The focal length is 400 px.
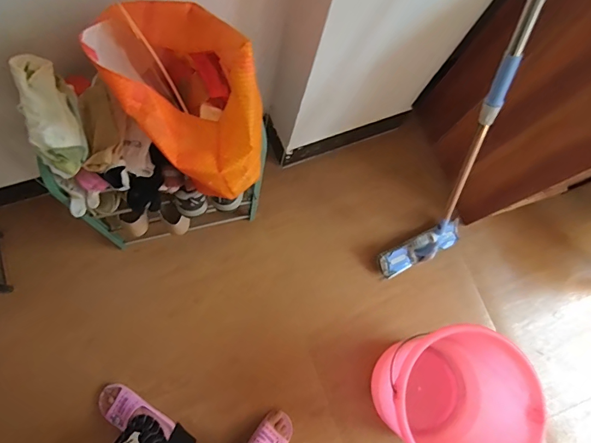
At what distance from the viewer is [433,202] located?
1334mm

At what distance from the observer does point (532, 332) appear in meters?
1.312

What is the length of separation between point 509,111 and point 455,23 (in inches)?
11.10

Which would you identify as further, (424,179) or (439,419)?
(424,179)

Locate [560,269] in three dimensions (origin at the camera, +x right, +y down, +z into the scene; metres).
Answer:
(0.867, 0.159, 1.369)

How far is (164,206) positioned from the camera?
969 millimetres

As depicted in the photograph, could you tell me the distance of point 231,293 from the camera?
1.202m

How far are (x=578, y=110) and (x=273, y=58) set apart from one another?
72.0 cm

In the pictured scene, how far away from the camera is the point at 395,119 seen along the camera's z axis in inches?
54.84

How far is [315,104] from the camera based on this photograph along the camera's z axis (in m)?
1.064

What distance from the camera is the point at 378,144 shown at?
139.0 cm

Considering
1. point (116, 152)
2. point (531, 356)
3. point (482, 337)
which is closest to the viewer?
point (116, 152)

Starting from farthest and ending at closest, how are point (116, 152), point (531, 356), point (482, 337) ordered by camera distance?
point (531, 356) > point (482, 337) > point (116, 152)

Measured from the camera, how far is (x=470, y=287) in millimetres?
1333

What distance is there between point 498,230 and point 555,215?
0.609ft

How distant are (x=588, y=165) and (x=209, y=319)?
1.029 meters

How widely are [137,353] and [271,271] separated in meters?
0.474

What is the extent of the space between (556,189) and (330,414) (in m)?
1.012

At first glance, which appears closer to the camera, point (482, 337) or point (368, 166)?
point (482, 337)

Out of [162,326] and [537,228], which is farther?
[537,228]

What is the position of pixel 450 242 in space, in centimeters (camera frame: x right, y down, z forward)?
(48.5, 7.0, 129.9)

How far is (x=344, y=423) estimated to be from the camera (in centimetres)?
114.6

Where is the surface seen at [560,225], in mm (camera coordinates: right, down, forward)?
(872, 18, 1387)
